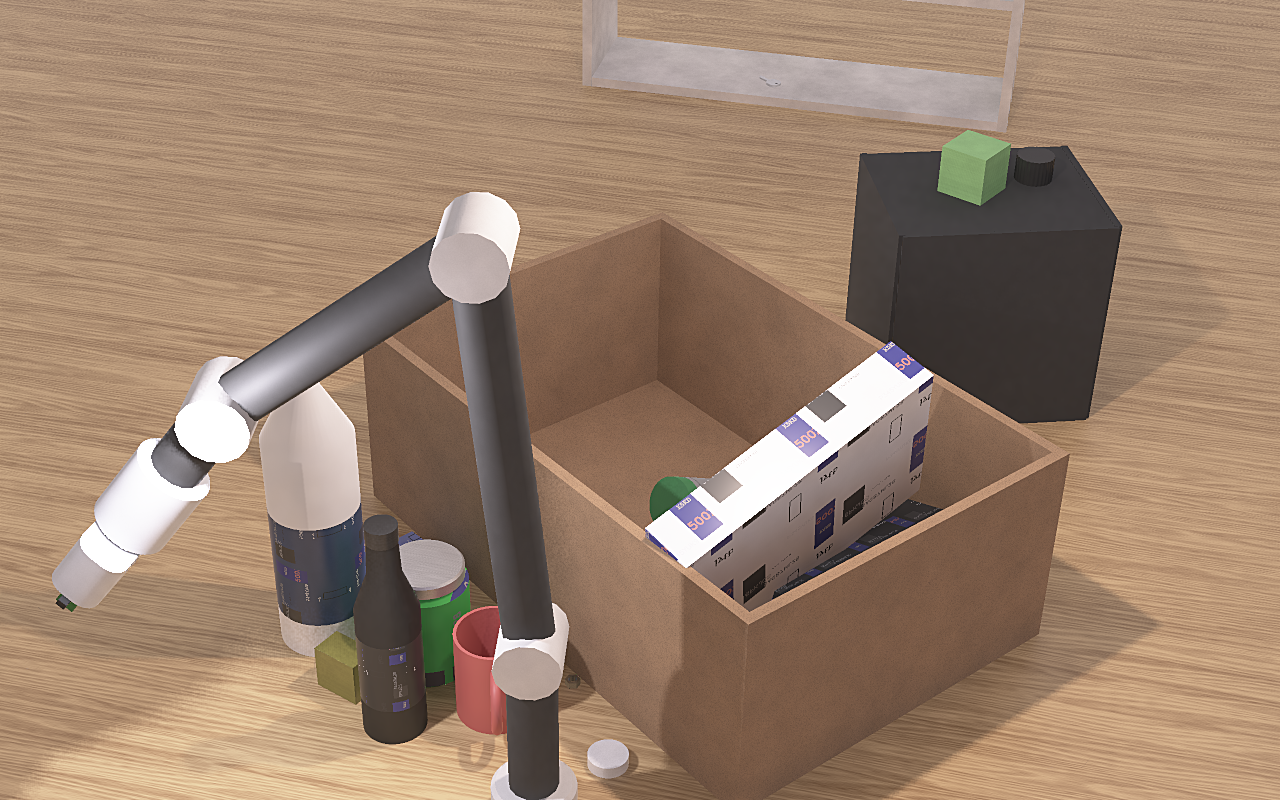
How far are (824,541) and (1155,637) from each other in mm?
368

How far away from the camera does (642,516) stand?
6.655 feet

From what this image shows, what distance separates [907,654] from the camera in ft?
5.692

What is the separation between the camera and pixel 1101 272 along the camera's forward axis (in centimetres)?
209.0

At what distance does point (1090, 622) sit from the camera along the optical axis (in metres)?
1.898

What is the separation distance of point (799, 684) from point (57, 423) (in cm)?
98.6

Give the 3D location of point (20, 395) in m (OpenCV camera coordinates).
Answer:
(-0.725, -0.005, 2.210)

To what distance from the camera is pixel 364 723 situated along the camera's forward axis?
1746mm

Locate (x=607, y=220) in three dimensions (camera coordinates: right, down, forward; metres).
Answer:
(-0.045, -0.246, 2.593)

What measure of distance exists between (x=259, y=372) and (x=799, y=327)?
2.426 feet

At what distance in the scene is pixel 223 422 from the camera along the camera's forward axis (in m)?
1.432

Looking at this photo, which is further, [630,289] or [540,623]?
[630,289]

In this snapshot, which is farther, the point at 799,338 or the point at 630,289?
the point at 630,289

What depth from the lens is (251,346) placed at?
90.86 inches

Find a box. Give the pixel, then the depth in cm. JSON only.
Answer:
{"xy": [807, 483], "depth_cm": 167.4}

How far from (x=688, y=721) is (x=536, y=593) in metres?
0.248

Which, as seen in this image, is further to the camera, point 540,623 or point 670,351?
point 670,351

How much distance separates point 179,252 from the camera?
2500 millimetres
